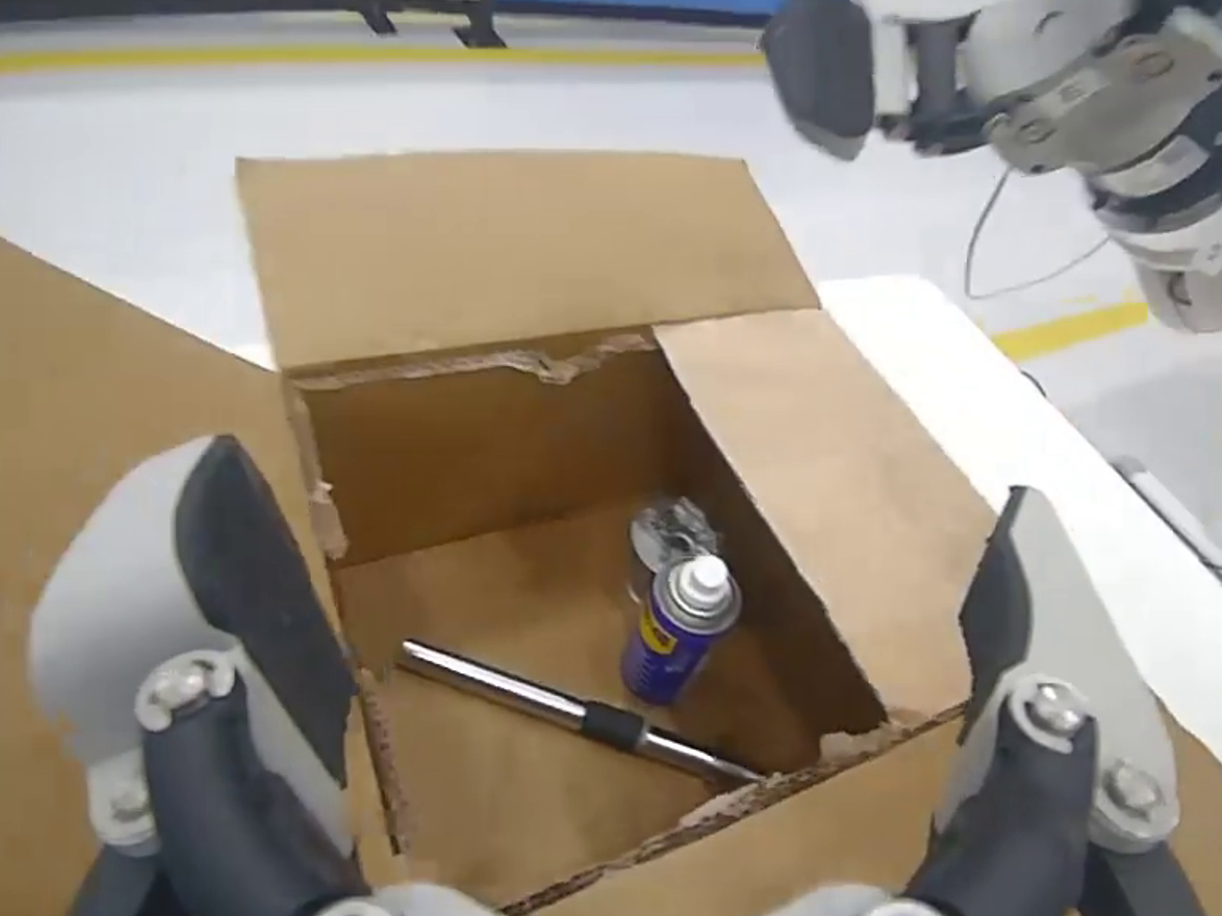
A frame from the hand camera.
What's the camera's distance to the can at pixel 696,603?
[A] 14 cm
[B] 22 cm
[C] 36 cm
C
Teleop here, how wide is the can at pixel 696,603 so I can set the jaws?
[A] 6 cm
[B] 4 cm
B
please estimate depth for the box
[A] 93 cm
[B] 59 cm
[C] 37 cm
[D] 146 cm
C
